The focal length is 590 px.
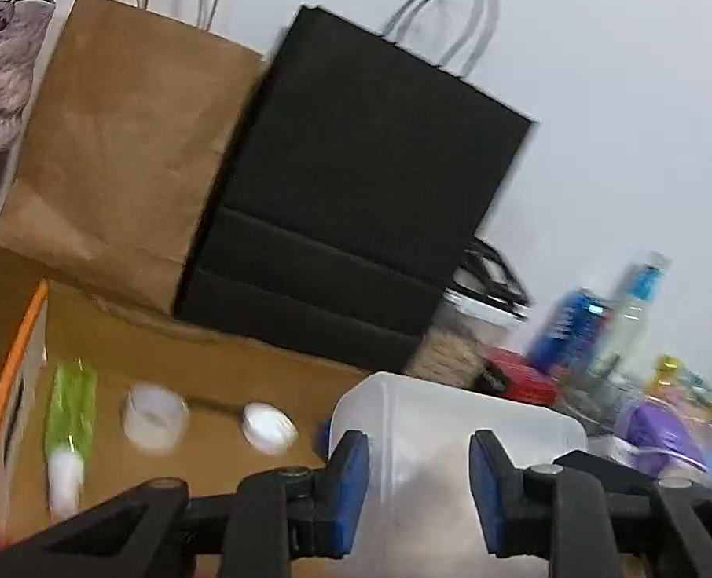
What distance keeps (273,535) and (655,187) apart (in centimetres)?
80.5

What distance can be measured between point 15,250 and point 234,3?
329mm

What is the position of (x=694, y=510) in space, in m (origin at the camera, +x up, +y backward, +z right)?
(-0.037, -0.081, 0.056)

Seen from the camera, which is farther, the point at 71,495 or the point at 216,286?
the point at 216,286

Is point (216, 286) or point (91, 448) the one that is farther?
point (216, 286)

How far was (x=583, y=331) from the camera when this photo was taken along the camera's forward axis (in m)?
0.758

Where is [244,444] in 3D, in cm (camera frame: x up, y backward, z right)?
(-12.1, -44.4, -8.9)

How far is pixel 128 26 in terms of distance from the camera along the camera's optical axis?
0.486 m

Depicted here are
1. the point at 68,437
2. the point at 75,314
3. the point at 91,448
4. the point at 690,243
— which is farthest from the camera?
the point at 690,243

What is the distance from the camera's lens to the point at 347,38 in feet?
1.596

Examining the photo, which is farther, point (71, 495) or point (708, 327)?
point (708, 327)

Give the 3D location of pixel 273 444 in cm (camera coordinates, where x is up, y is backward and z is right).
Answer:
(-12.1, -44.6, -6.6)

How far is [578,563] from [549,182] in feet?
2.274

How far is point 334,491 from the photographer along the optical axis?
10.7cm

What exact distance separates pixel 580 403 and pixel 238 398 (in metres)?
0.456

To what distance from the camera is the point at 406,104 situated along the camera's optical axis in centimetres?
52.0

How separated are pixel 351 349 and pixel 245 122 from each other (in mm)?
254

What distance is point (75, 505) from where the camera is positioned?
298 millimetres

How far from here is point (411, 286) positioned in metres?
0.598

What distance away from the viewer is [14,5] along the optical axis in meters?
0.393

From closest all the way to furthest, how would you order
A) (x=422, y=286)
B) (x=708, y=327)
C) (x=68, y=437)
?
(x=68, y=437), (x=422, y=286), (x=708, y=327)

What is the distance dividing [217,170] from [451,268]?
0.255m

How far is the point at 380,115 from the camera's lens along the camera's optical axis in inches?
20.47
